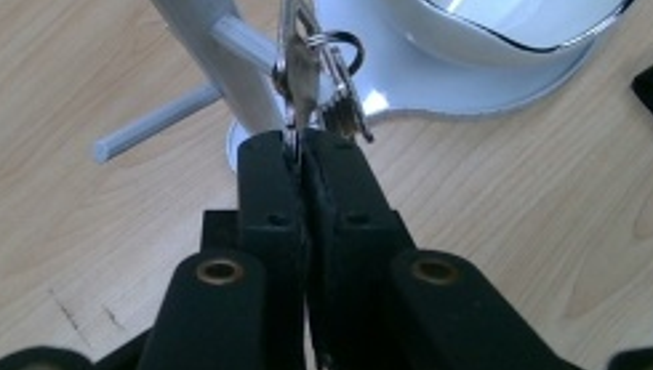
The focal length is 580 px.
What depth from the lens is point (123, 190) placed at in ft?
1.10

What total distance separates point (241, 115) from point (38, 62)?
0.20 meters

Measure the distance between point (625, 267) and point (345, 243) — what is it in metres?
0.30

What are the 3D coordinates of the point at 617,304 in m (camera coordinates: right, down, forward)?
(0.147, 0.061, 0.329)

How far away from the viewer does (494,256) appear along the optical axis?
332mm

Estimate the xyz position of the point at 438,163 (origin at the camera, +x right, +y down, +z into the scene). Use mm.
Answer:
(61, -13, 340)

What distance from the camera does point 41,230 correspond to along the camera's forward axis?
33.2 centimetres

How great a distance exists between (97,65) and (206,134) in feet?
0.28

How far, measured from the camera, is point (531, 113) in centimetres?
34.4

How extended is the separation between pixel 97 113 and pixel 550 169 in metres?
0.27

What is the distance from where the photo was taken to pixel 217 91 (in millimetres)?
206

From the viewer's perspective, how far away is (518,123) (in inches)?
13.51

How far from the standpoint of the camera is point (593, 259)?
1.092 feet

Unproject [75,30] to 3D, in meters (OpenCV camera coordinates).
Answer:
(-0.162, -0.100, 0.350)

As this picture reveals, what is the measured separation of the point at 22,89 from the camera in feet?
1.13

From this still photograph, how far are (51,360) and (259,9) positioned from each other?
32.2cm

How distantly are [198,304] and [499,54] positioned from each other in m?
0.24

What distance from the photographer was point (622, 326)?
32.8cm
